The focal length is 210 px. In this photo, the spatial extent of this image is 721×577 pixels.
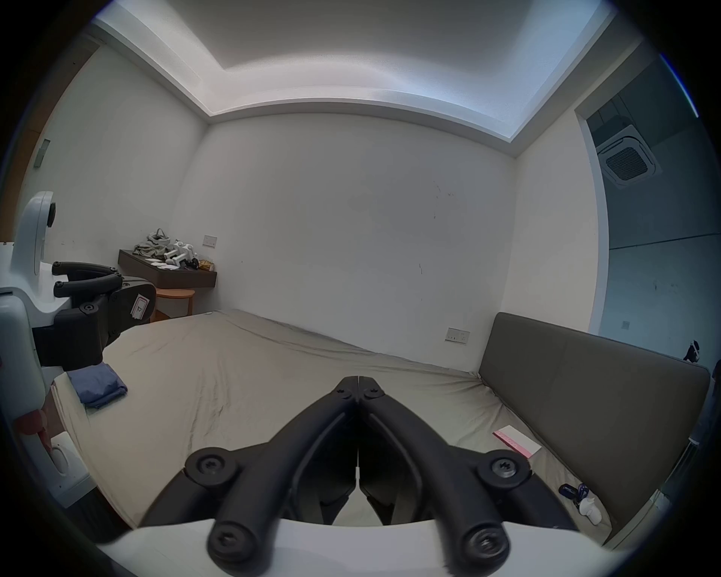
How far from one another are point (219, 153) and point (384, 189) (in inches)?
68.59

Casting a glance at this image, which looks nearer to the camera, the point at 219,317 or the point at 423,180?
the point at 219,317

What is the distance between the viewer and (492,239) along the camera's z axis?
4.555 feet

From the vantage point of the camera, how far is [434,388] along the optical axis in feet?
3.48

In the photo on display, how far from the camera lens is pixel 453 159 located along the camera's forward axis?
55.00 inches

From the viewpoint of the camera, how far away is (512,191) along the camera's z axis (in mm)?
1356

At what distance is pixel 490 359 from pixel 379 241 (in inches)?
45.16

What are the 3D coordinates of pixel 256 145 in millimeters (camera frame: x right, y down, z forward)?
(-972, -1334, 1539)

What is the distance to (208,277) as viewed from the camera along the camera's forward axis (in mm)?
1509

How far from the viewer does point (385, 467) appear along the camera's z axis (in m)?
0.06

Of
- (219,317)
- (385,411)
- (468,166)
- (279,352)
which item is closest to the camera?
(385,411)

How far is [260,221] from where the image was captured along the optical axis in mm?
1552

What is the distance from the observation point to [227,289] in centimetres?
159.5

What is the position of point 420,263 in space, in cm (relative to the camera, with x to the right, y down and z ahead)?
(41.5, -18.0, 144.7)

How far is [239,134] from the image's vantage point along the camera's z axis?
1.55m

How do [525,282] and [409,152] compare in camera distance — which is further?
[409,152]

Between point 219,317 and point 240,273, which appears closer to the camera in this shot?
point 219,317

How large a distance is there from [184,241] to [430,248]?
89.51 inches

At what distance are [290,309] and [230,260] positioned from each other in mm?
701

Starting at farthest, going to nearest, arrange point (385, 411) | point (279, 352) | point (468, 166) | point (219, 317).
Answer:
point (468, 166) → point (219, 317) → point (279, 352) → point (385, 411)

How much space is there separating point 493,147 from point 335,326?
199.9 centimetres

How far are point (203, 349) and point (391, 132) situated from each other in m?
1.96

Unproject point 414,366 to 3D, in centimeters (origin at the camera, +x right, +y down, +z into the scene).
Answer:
(36.3, 52.1, 135.2)
